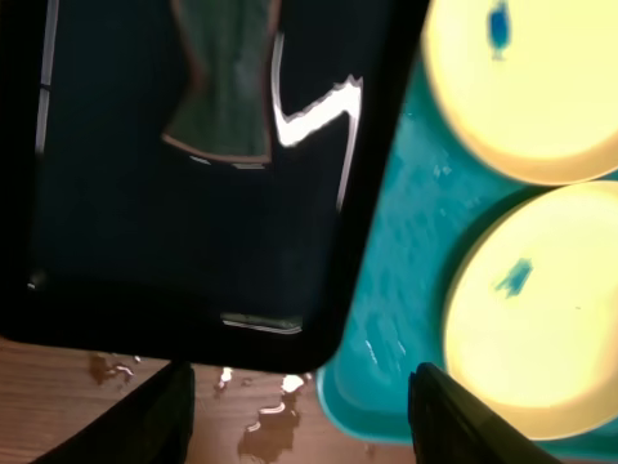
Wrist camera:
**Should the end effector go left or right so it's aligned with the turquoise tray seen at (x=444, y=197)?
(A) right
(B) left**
A

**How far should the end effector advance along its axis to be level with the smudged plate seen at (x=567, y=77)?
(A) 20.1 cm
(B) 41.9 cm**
A

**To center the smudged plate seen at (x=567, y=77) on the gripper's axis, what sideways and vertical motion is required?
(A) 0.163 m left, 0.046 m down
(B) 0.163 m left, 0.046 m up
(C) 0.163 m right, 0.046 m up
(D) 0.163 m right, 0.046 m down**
C

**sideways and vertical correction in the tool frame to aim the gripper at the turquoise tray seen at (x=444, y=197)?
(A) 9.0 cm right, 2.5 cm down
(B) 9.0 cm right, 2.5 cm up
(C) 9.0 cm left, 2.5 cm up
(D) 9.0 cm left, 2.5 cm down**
A

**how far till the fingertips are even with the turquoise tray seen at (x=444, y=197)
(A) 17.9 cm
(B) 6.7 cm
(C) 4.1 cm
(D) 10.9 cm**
A

